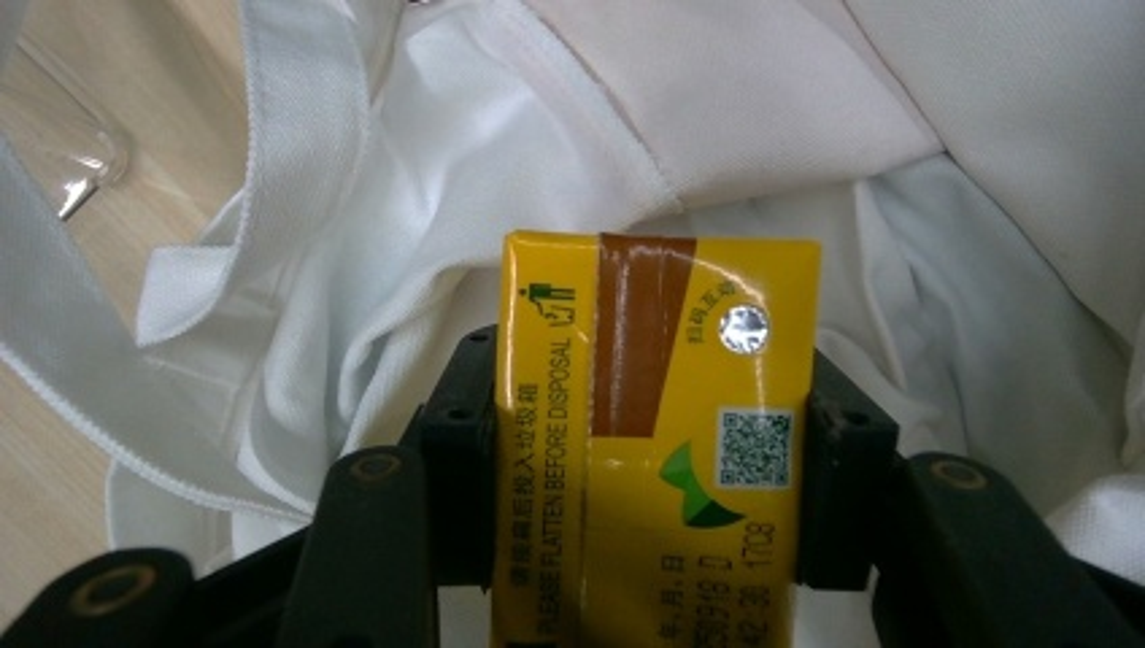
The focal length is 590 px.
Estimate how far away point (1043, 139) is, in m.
0.129
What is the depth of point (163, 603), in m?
0.051
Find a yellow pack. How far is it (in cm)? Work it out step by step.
Position in the image: (657, 330)
Endpoints: (501, 439), (800, 448)
Size in the image = √((800 - 501)² + (448 - 439)²) = 299 px
Physical size ≈ 3.7 cm
Distance from the camera = focal length · physical size / size in the image = 590 · 3.7 / 299 = 7.3 cm
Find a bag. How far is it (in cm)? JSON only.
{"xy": [908, 130], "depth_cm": 14.6}
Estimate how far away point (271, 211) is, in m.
0.116
